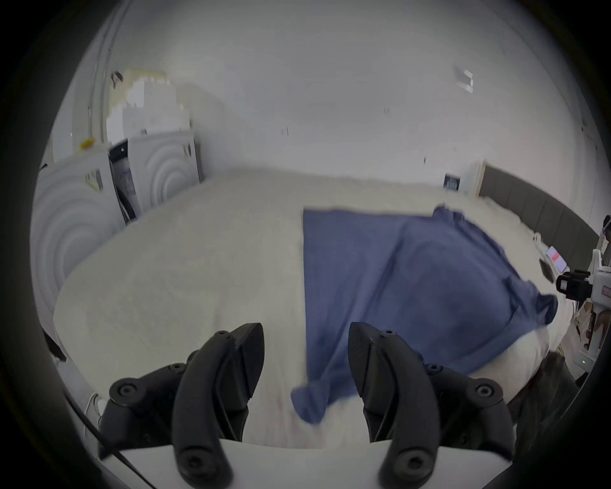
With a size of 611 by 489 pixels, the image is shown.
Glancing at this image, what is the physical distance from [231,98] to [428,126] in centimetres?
136.1

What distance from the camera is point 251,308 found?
29.8cm

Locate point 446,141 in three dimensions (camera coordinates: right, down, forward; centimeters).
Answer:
(103.5, -76.6, 92.0)

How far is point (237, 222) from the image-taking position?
0.583 meters

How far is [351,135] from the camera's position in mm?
996

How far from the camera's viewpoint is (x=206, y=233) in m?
0.520

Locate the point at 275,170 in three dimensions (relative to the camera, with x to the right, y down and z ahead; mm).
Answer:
(-202, -502, 1132)

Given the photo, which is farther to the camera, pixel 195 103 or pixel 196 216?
pixel 195 103

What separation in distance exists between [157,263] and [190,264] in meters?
0.111

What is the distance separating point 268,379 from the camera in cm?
19.4

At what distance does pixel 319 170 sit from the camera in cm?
112.5

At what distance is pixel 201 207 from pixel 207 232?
0.258 meters

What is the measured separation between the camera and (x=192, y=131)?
96.9 centimetres

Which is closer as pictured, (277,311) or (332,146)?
(277,311)

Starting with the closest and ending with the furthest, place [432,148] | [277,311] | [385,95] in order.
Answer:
[277,311], [385,95], [432,148]

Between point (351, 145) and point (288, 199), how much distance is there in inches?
24.92

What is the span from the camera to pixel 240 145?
104.6cm

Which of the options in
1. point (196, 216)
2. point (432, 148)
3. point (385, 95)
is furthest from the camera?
point (432, 148)

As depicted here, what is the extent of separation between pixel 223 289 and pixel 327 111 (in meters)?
1.135

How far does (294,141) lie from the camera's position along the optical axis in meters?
1.034

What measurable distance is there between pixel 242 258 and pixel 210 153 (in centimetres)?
108.6

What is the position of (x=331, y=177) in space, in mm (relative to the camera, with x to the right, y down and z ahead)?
(170, -450, 1134)
